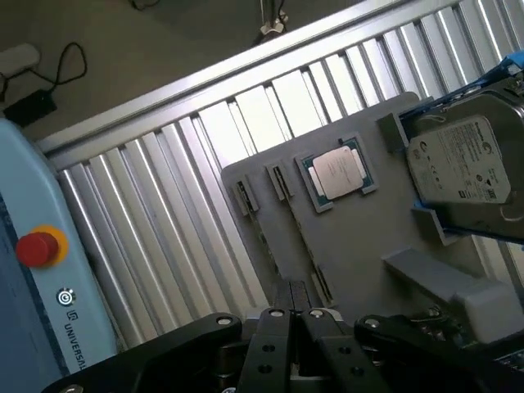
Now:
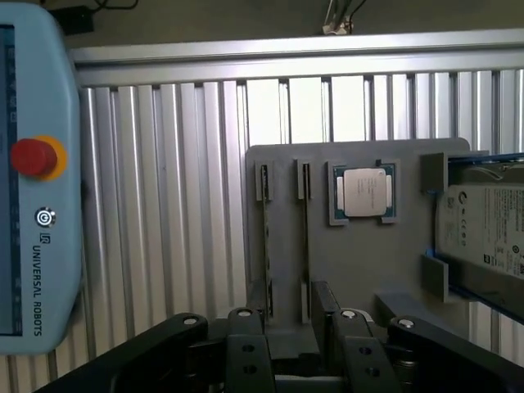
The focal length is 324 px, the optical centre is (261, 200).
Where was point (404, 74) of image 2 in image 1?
[335, 53]
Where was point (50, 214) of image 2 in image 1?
[69, 293]
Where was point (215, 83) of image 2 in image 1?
[172, 125]
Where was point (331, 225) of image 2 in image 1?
[319, 213]
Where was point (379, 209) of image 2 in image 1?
[356, 182]
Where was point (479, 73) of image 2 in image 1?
[402, 28]
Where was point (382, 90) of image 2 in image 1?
[321, 75]
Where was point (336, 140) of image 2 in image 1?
[296, 135]
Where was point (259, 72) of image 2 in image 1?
[205, 101]
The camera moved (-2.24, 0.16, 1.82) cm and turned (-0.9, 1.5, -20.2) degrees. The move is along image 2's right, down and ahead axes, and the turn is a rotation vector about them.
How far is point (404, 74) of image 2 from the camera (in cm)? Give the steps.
Match in image 1: (335, 53)
Lens distortion: small
With the camera's turn undone = (335, 53) rotated by (0.9, -1.5, 20.2) degrees = (374, 81)
Disparity in x = 374 - 404 = -30 px
Pixels from centre = 374 - 261 = 113 px
Depth = (focal length * move right - pixels from centre * move ahead) / disparity = (324 * (-2.24) - 113 * 1.82) / (-30) = (-725.76 - 205.66) / (-30) = -931.42 / (-30) = 31.0 cm
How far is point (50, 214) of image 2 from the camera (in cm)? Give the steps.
Match in image 1: (69, 293)
Lens distortion: small
With the camera's turn undone = (69, 293) rotated by (0.9, -1.5, 20.2) degrees = (38, 215)
Disparity in x = 38 - 50 = -12 px
Pixels from centre = 38 - 261 = -223 px
Depth = (focal length * move right - pixels from centre * move ahead) / disparity = (324 * (-2.24) - (-223) * 1.82) / (-12) = (-725.76 - (-405.86)) / (-12) = -319.9 / (-12) = 26.7 cm
